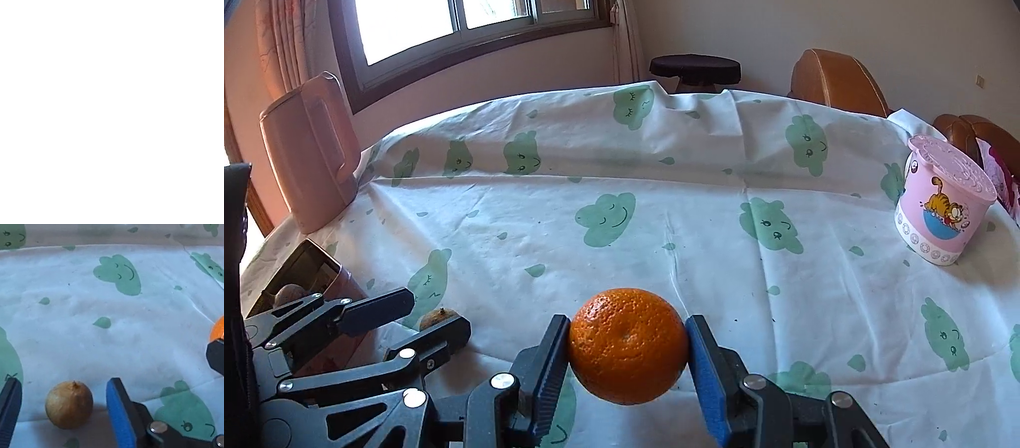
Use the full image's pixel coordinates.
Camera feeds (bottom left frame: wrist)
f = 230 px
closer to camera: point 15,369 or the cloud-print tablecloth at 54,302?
point 15,369

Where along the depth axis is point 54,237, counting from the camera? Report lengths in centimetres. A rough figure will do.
23 centimetres

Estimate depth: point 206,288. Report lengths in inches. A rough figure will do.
9 inches

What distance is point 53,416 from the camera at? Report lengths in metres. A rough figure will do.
0.11 metres

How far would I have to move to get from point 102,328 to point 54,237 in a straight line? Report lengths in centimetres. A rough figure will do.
13 centimetres

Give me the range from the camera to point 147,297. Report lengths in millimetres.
197 millimetres

